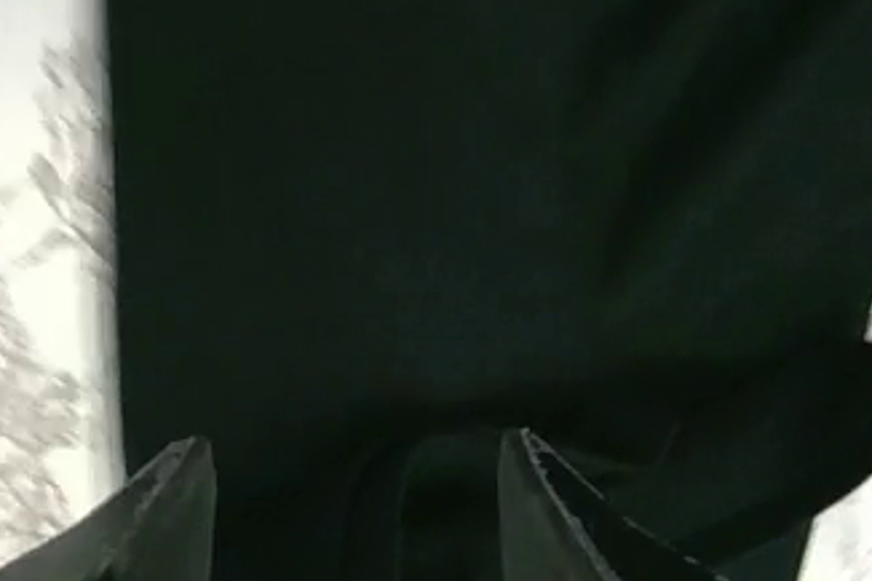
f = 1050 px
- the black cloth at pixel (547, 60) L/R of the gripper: right
